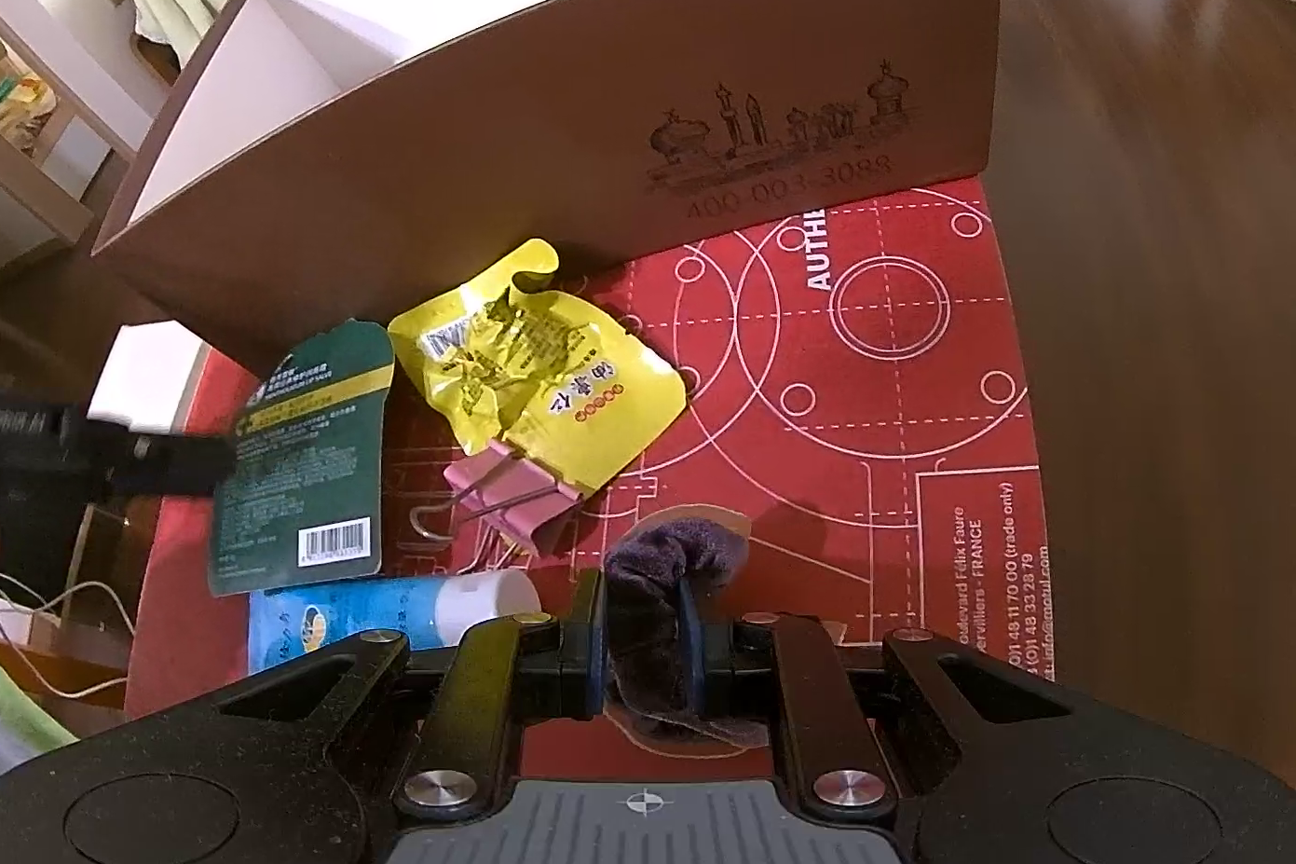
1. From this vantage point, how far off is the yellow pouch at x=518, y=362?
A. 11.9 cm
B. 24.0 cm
B.
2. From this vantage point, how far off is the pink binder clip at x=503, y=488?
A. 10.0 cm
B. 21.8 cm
B.
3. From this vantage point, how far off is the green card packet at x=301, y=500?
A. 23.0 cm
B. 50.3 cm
A.
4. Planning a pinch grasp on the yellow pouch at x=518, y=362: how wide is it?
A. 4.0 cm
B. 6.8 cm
B.
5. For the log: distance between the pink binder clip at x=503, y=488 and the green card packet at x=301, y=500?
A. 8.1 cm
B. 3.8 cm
A.
